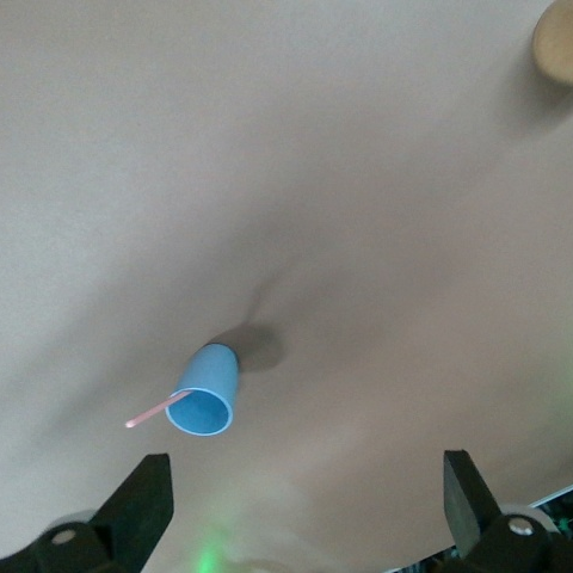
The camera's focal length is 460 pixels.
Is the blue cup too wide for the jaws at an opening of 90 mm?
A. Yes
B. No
B
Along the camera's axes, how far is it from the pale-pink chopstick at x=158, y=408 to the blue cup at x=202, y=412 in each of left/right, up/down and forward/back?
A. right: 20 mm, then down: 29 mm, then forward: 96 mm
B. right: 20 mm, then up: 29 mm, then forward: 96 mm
A
